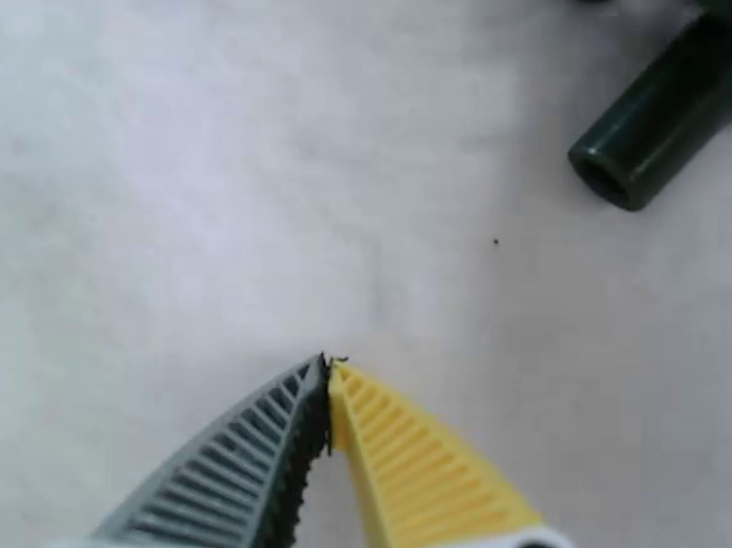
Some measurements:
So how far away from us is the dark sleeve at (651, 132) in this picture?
around 12.6 centimeters

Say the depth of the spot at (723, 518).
around 12.9 centimeters

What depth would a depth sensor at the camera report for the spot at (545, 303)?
around 13.7 centimeters

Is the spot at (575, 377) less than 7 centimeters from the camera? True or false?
false

